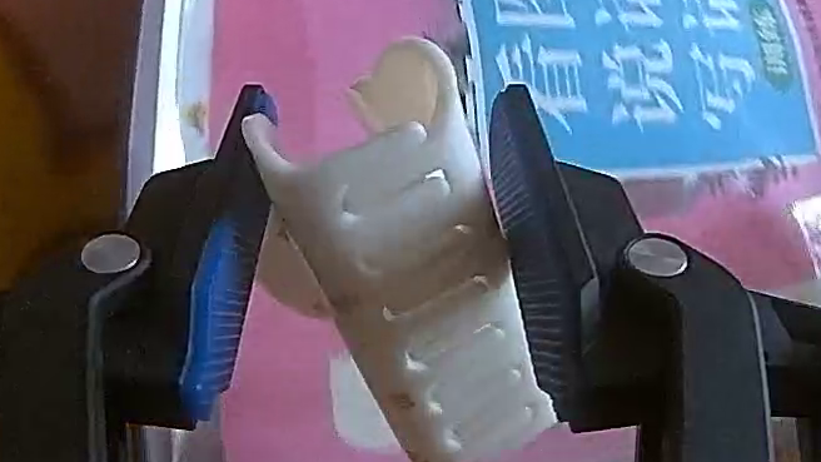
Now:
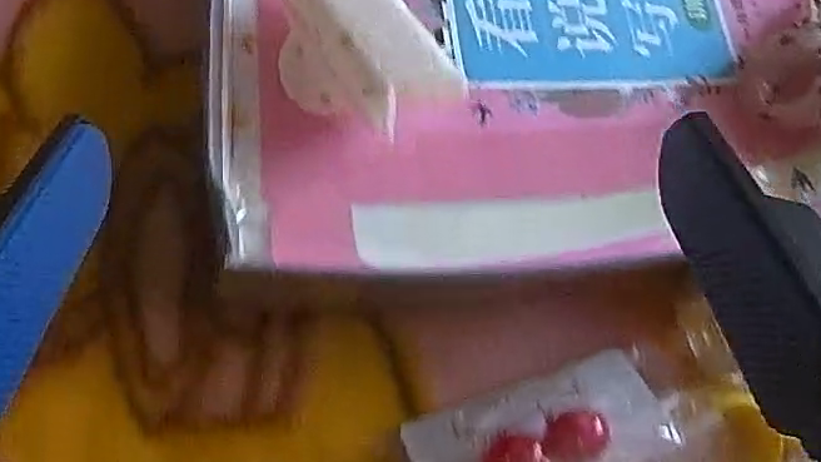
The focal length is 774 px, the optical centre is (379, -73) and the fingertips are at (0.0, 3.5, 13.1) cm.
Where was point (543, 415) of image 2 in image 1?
out of view
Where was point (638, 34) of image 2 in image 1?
[709, 98]
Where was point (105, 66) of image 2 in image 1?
[3, 144]
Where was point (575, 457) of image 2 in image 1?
out of view
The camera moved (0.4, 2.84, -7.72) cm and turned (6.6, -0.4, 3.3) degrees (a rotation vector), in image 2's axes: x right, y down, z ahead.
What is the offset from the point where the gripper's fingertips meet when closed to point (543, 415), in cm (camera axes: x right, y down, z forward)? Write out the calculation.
In image 1: out of view, so can't triangulate
Depth by eye ≈ 16.9 cm
Right of the camera ≈ 4.3 cm
Down from the camera ≈ 12.7 cm
Offset = (right, down, depth) − fingertips = (4.3, 12.7, 16.9) − (0.0, 3.5, 13.1) = (4.3, 9.2, 3.8) cm
Between the fingers? no
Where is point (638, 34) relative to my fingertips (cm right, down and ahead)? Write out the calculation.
In image 1: (709, 98)
Lens distortion: significant, but it mostly cancels in the depth
Corrected for the turn = (709, 98) rotated by (-6.6, 0.4, -3.3) degrees = (738, 175)
Disparity in y = 175 − 34 = 141 px
Pixels from centre = 175 − (-73) = 248 px
Depth = (focal length × move down − pixels from centre × move ahead) / disparity = (774 × 2.84 − 248 × (-7.72)) / 141 = (2198.16 − (-1914.56)) / 141 = 4112.72 / 141 = 29.2 cm
Right of the camera ≈ 10.2 cm
Down from the camera ≈ 4.2 cm
Offset = (right, down, depth) − fingertips = (10.2, 4.2, 29.2) − (0.0, 3.5, 13.1) = (10.2, 0.7, 16.1) cm
Between the fingers? no
